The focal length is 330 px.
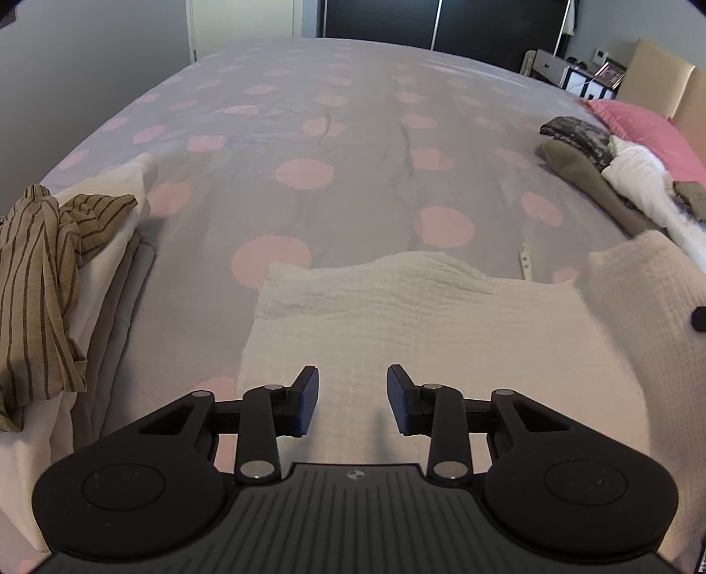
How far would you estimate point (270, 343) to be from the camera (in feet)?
0.771

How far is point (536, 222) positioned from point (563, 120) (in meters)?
0.359

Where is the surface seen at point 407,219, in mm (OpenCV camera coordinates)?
(56, -82, 351)

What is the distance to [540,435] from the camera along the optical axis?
0.211ft

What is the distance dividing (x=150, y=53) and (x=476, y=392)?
2.393 metres

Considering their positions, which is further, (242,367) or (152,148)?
(152,148)

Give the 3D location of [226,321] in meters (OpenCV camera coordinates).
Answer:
(-0.106, 0.022, 0.254)

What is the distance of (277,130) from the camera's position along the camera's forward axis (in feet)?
1.522

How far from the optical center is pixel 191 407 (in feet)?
0.277

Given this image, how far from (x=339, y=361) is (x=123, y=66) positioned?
2.101 m

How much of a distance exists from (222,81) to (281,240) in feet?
2.168

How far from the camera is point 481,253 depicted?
0.331m

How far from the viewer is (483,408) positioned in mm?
94

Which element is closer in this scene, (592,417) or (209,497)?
(209,497)

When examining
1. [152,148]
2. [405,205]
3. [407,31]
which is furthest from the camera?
[407,31]

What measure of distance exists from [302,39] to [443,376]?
143.5cm

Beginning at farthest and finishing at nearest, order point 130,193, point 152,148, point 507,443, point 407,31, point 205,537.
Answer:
point 407,31 > point 152,148 > point 130,193 > point 507,443 > point 205,537

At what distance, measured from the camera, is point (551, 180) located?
477 mm

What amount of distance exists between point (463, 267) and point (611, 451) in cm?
23.9

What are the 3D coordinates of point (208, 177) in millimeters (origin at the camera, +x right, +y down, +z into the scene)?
(-188, -150, 373)

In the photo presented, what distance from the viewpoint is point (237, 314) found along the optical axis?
0.260 meters

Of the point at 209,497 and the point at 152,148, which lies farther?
the point at 152,148

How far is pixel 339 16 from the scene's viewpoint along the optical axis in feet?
5.483
